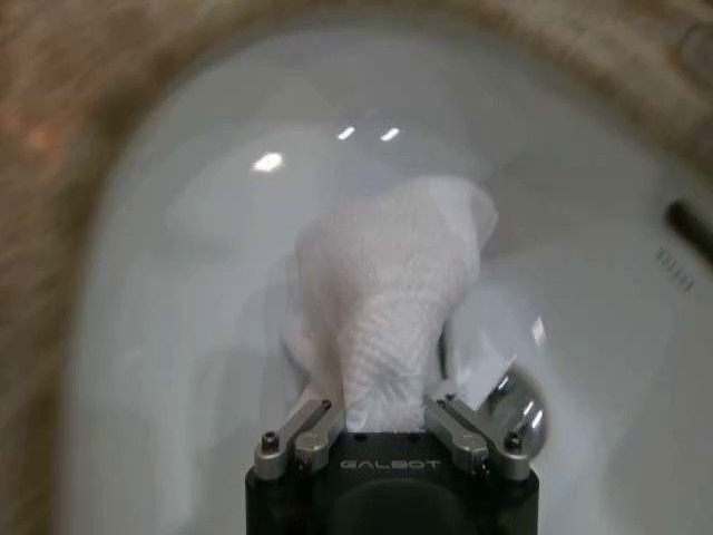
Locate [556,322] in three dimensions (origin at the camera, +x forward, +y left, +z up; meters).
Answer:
(0.268, -0.145, -0.029)

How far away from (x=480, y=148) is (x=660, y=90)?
106 mm

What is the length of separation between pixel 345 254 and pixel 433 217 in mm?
50

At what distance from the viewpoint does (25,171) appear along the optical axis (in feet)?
0.503

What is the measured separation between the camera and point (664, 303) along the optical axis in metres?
0.227

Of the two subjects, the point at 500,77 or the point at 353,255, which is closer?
the point at 353,255

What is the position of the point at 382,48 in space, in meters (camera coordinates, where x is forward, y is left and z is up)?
(0.261, -0.015, 0.121)

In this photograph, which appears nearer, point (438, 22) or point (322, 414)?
point (322, 414)

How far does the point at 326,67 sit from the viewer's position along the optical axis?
249 mm

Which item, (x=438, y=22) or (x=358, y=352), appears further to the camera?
(x=438, y=22)

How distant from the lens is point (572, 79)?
236 millimetres

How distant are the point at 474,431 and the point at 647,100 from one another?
200 mm

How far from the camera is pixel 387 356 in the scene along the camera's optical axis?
0.517ft

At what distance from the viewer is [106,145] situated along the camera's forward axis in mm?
180

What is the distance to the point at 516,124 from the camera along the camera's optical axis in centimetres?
25.5

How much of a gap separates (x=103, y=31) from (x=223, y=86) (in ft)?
0.204

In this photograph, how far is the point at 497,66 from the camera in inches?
10.01

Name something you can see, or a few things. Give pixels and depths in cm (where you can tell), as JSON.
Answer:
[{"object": "white towel", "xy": [389, 290], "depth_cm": 17.0}, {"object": "chrome drain", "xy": [518, 407]}]
